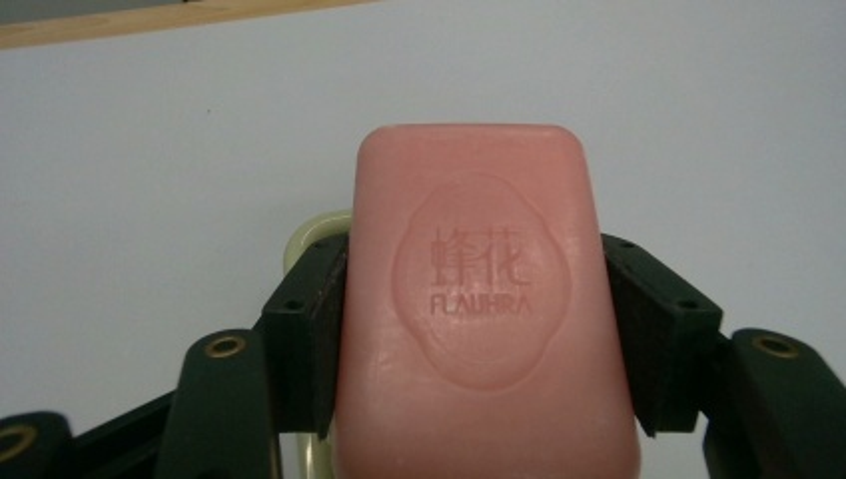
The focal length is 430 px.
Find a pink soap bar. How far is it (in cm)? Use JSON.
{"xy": [483, 390], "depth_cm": 7.2}
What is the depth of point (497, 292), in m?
0.079
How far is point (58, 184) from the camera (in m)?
0.209
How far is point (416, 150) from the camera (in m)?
0.093
